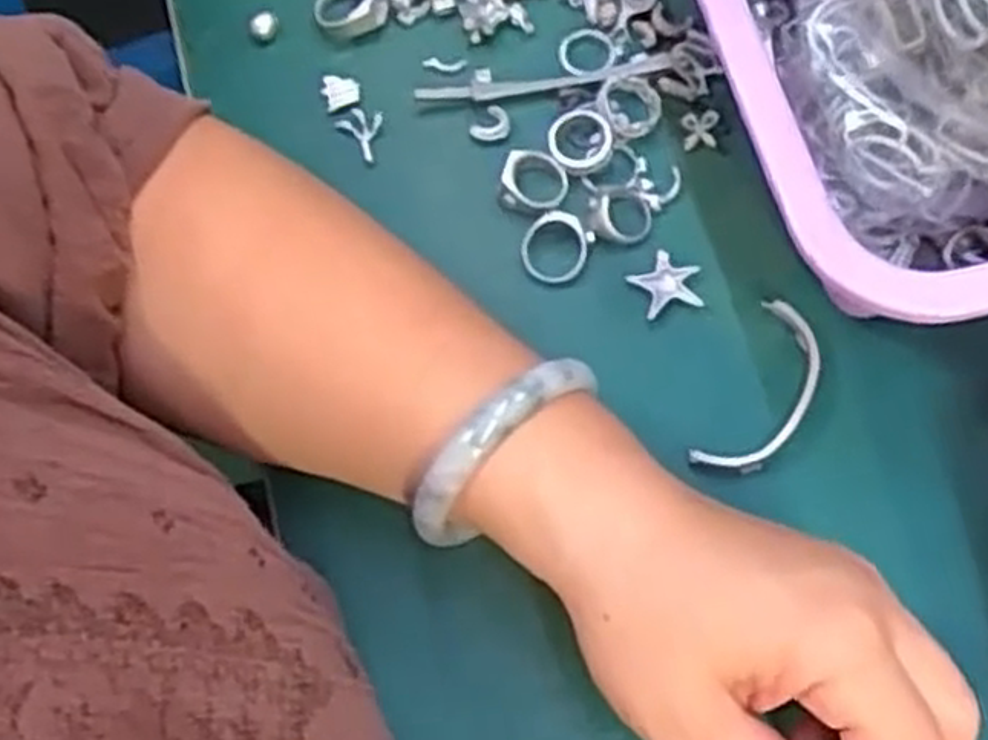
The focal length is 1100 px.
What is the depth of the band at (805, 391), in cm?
36.5
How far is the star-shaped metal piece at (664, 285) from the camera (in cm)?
38.4
